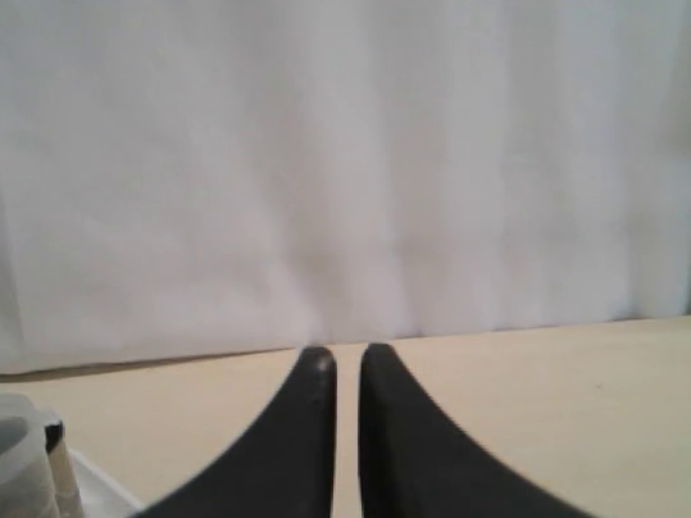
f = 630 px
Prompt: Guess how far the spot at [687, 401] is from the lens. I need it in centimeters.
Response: 55.6 cm

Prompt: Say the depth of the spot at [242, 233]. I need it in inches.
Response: 26.6 in

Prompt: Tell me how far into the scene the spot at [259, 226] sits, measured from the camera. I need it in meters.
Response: 0.674 m

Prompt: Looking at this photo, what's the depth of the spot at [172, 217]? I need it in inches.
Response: 26.2 in

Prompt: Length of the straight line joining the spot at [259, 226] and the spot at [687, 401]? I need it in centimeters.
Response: 43.1 cm

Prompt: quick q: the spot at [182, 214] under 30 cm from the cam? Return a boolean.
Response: False

